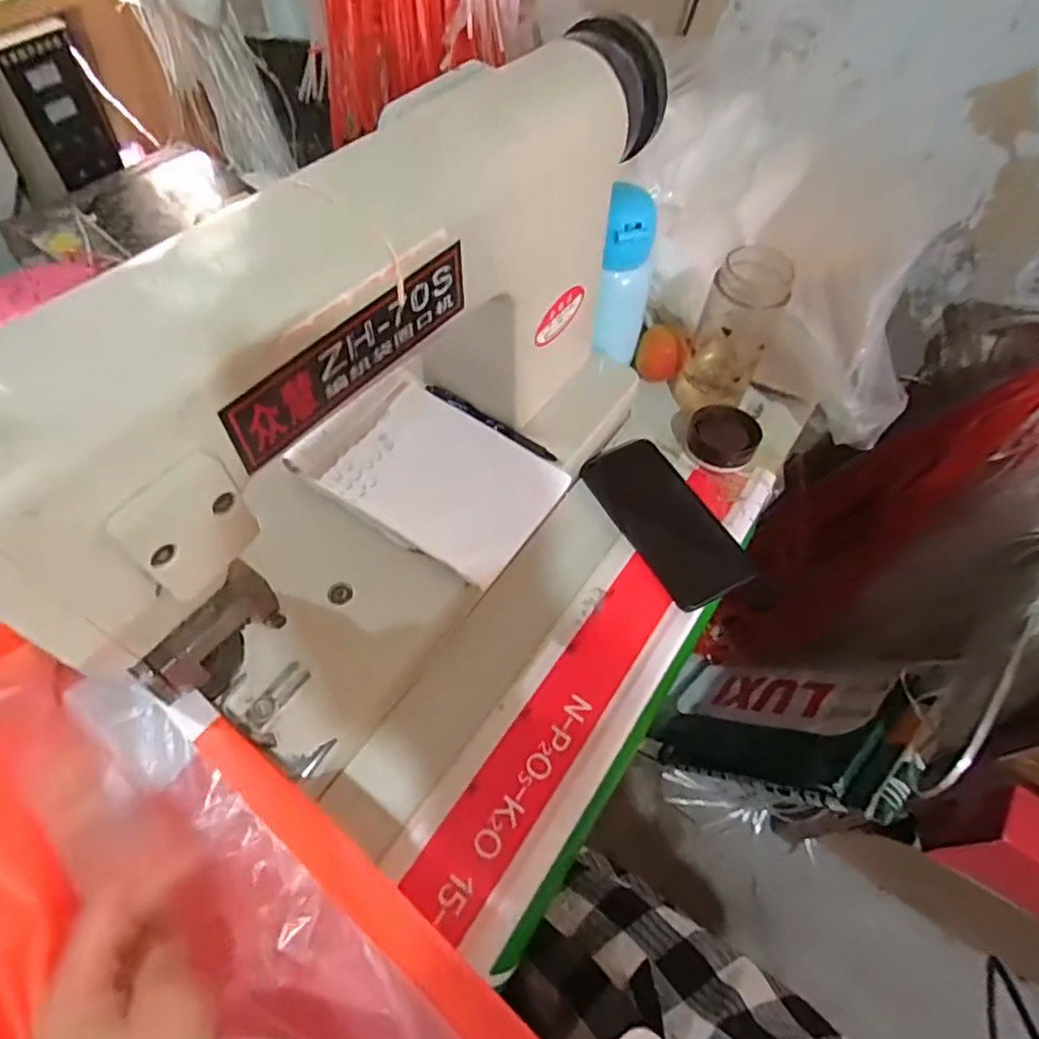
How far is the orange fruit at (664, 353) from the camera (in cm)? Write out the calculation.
Opposite edges: (660, 323), (660, 383)
Physical size ≈ 6.3 cm
Apparent size = 383 − 323 = 60 px
Focal length ≈ 630 px
Distance from the camera = focal length × physical size ÷ apparent size = 630 × 6.3 ÷ 60 = 66.2 cm
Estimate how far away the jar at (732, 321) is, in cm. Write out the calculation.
Opposite edges: (767, 247), (690, 414)
Physical size ≈ 17.4 cm
Apparent size = √((767 − 690)² + (414 − 247)²) = 184 px
Distance from the camera = focal length × physical size ÷ apparent size = 630 × 17.4 ÷ 184 = 59.6 cm
